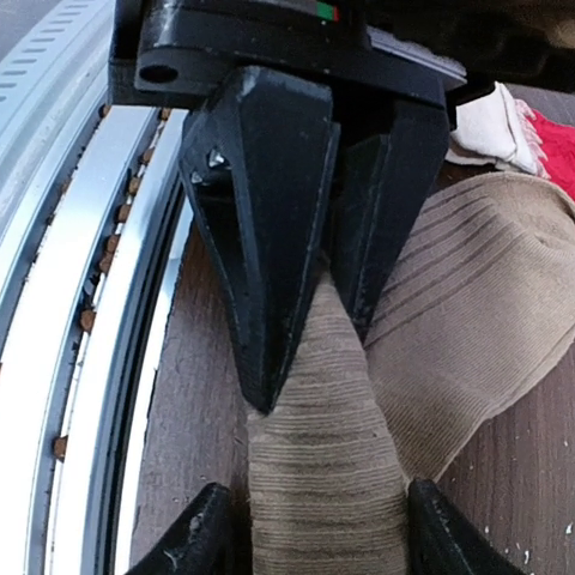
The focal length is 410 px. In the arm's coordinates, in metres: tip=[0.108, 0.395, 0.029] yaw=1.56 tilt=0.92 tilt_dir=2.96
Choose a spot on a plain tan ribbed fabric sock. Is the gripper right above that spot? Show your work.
Plain tan ribbed fabric sock: pixel (327, 490)
Spot straight below the gripper: (319, 503)
Offset right in the image ≈ -0.001 m
Offset up in the image ≈ 0.003 m
Image right, in the arm's axes = (cos(yaw), sin(yaw)) = (cos(1.56), sin(1.56)) = (0.011, 1.000)
Image up, in the arm's axes = (-sin(yaw), cos(yaw)) = (-1.000, 0.011)
Move = offset right × image right + offset up × image up = -0.001 × (0.011, 1.000) + 0.003 × (-1.000, 0.011) = (-0.003, -0.001) m
Goal = tip + move = (0.108, 0.395) + (-0.003, -0.001) = (0.105, 0.394) m
Distance to move = √((-0.003)² + (-0.001)²) = 0.003 m
Lined up (within 0.02 m)? 0.003 < 0.02, so yes
